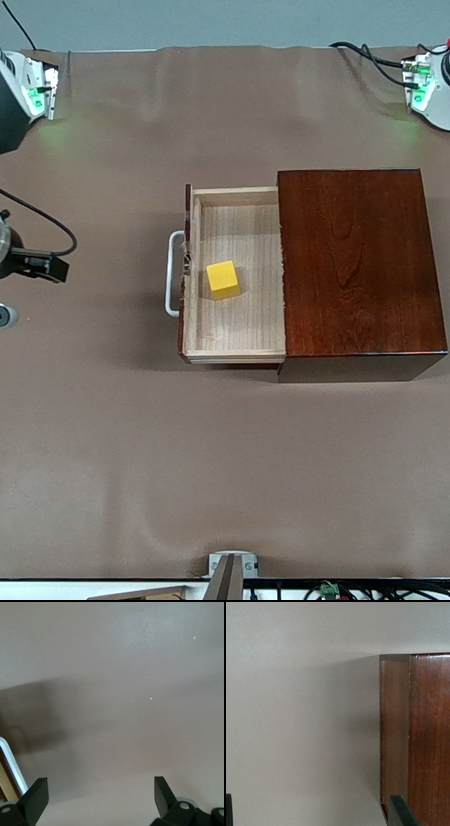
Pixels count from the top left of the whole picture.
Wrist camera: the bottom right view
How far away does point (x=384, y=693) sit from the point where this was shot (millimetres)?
535

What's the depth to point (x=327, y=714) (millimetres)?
585

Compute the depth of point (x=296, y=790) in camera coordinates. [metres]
0.619

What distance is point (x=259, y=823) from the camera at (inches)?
24.9

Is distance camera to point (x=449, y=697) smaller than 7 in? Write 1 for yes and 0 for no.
0

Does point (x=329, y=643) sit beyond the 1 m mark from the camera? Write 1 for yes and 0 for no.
0

